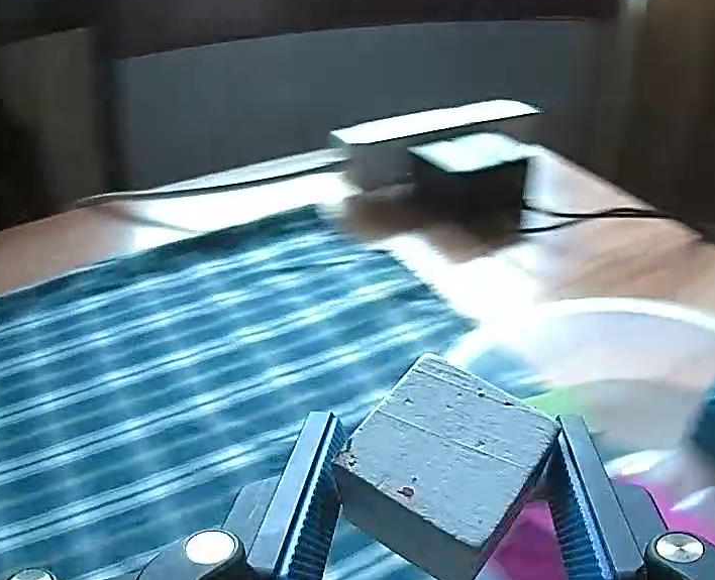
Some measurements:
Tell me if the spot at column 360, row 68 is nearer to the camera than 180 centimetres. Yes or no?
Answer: Yes.
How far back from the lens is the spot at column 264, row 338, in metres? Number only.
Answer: 0.338
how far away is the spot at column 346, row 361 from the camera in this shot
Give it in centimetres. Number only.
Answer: 32.3
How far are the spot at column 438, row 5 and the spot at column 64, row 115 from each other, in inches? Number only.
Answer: 20.6
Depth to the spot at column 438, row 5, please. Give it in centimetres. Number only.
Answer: 80.6
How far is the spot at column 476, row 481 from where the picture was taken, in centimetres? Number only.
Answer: 9.7
